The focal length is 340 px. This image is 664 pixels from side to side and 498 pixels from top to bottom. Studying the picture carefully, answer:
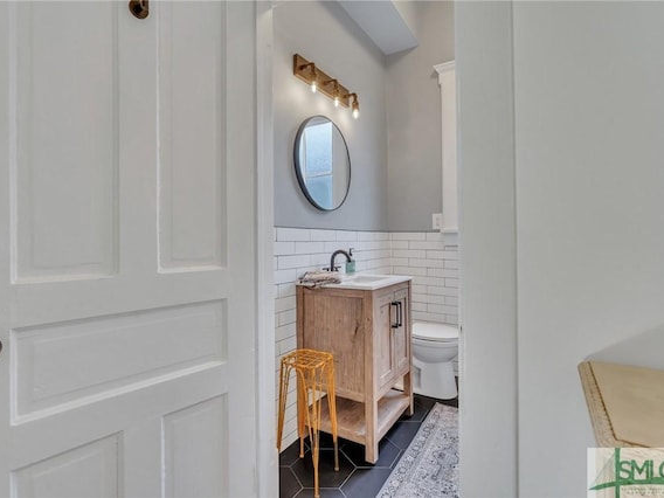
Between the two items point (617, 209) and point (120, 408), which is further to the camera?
point (120, 408)

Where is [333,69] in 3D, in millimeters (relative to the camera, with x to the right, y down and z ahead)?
(13, -1268, 2410)

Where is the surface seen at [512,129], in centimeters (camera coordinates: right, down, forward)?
(39, -26, 74)

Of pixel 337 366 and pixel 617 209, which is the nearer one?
pixel 617 209

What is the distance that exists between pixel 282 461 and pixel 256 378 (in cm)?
83

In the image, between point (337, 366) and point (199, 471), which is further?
point (337, 366)

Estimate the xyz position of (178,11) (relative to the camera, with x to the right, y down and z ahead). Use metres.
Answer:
(-0.48, -0.74, 1.06)

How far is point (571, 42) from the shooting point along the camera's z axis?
0.69 metres

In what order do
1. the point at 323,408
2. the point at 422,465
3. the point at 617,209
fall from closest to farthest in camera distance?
the point at 617,209
the point at 422,465
the point at 323,408

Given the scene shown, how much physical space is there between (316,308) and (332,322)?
0.42 feet

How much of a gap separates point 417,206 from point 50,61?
2.65 meters

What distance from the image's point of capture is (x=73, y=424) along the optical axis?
85cm

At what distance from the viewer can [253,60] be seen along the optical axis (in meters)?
1.27

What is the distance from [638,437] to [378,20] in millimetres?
3034

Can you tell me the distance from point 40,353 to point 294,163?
4.98ft

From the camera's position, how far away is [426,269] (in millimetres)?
2983

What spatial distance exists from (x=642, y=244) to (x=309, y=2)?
2284 mm

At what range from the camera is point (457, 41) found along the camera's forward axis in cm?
80

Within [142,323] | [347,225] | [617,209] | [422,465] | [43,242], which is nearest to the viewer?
[617,209]

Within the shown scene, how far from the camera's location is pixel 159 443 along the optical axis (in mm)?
1008

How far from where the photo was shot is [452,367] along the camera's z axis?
2557 millimetres

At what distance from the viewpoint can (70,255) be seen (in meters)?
0.85

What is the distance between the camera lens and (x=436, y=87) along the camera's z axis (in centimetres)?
293
